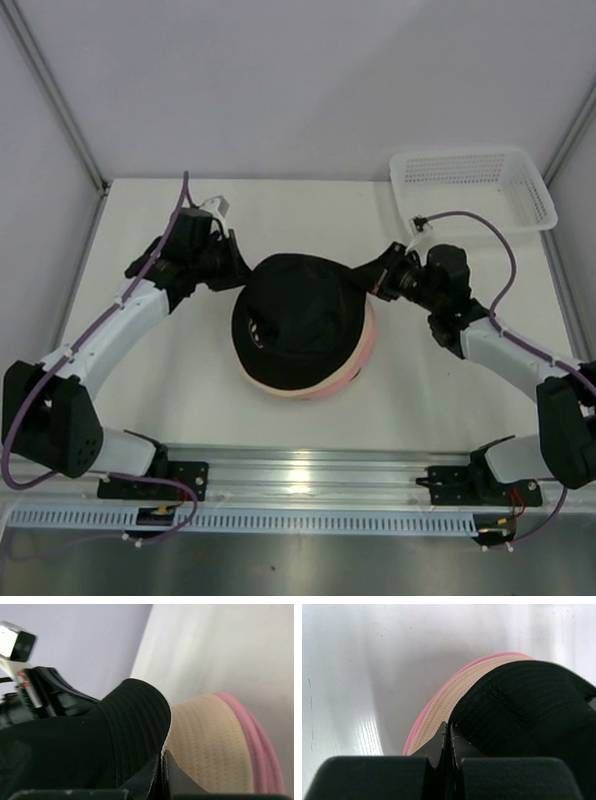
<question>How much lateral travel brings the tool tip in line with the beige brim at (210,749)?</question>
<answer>right by 0.045m</answer>
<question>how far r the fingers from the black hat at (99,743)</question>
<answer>0.062m</answer>
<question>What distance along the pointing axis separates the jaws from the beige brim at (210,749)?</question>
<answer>0.023m</answer>
